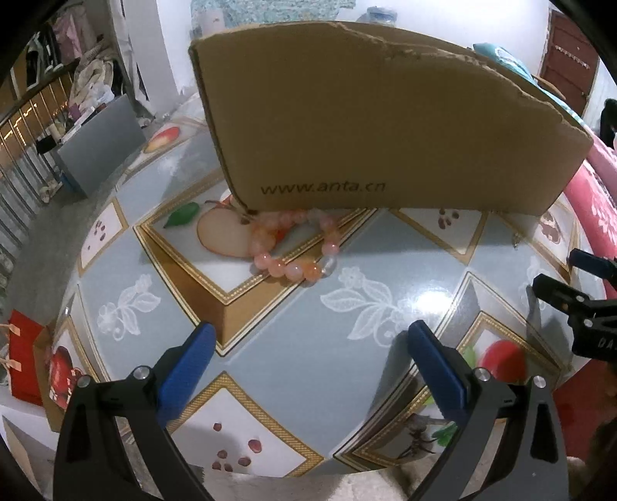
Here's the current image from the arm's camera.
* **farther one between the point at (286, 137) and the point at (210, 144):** point at (210, 144)
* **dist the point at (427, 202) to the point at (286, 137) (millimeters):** 108
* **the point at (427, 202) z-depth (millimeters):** 151
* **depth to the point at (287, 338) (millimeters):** 114
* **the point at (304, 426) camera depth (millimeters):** 92
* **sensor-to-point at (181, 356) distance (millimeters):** 75
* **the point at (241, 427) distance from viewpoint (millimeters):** 91
